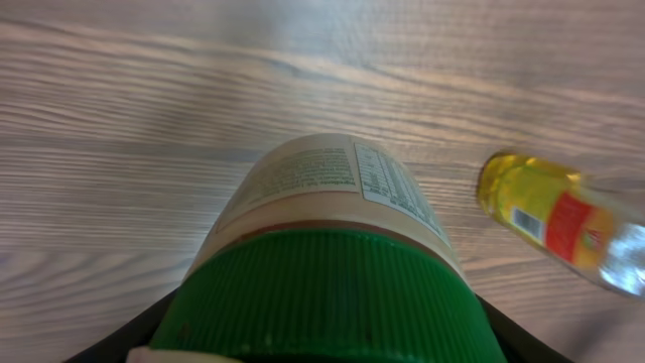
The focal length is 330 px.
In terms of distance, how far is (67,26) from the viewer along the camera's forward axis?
0.670ft

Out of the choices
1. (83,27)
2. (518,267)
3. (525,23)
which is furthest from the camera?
(518,267)

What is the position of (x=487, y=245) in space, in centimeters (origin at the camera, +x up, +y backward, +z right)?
(-6.1, -31.7, 15.9)

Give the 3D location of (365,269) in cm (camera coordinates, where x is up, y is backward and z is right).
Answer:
(-1.6, -6.2, 0.8)

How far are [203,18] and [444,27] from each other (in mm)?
172

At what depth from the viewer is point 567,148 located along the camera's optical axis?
294 millimetres

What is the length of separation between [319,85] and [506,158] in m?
0.17

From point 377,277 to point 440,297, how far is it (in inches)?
0.56

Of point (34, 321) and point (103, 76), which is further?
point (34, 321)

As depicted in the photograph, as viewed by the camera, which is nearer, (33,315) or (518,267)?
(33,315)

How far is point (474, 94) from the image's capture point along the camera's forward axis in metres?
0.26

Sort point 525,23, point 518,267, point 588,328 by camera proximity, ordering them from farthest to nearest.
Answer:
point 588,328 → point 518,267 → point 525,23

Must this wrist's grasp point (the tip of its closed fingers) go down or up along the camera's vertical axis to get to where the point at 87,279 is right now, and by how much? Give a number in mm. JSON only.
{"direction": "down", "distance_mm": 45}

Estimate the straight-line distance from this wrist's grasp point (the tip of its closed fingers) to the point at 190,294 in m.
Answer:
0.04

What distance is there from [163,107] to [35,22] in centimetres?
8.5

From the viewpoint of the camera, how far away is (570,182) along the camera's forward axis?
8.61 inches

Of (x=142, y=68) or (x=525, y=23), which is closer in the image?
(x=142, y=68)

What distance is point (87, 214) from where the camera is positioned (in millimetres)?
245

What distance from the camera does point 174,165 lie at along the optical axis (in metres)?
0.24

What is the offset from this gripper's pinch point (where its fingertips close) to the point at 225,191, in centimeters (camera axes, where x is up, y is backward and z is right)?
(2.7, -16.1, -7.6)

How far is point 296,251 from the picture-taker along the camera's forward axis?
2.55 inches

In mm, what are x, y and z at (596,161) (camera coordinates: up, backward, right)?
(19, -304, 256)

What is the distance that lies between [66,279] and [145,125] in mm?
146

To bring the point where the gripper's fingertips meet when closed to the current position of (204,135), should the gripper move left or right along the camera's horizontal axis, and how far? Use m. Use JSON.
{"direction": "left", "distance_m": 0.087}

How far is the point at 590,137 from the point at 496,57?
12.7 centimetres

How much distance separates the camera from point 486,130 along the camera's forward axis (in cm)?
27.5

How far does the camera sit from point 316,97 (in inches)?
9.60
